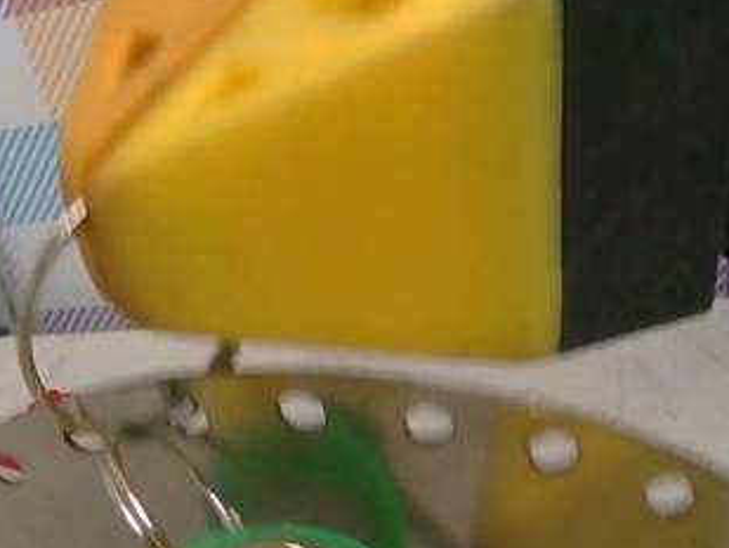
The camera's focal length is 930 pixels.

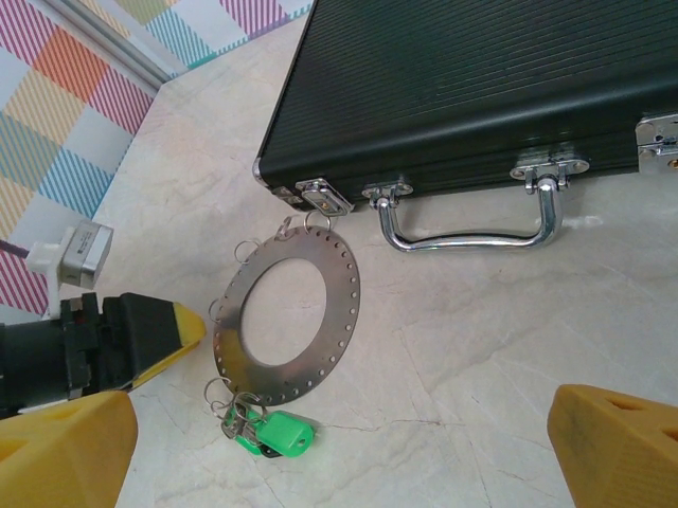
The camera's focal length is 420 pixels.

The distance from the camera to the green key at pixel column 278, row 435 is 10 inches.
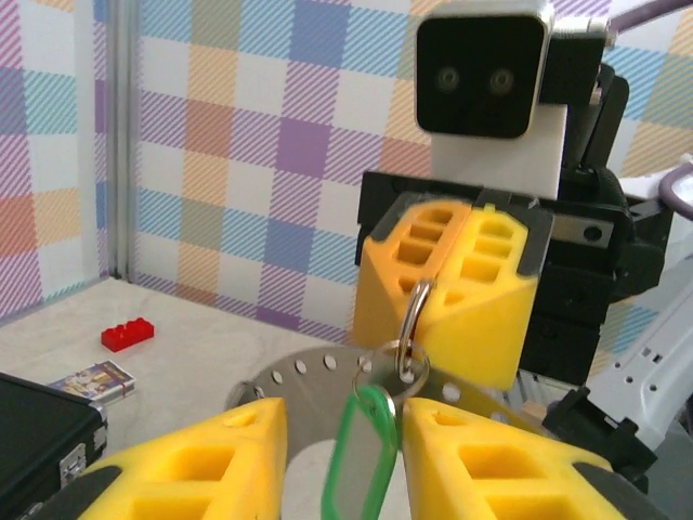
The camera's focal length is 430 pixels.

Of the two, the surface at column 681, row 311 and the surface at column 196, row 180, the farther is the surface at column 196, row 180.
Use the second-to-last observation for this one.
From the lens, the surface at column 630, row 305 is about 7 inches away.
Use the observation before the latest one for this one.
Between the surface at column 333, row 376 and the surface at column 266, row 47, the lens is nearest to the surface at column 333, row 376.
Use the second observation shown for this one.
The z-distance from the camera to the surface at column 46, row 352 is 10 inches.
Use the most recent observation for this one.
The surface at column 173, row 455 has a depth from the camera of 3 inches.
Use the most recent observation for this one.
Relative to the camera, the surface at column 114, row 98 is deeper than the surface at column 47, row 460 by 15 inches.
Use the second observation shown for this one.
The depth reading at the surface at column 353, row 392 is 10 inches.
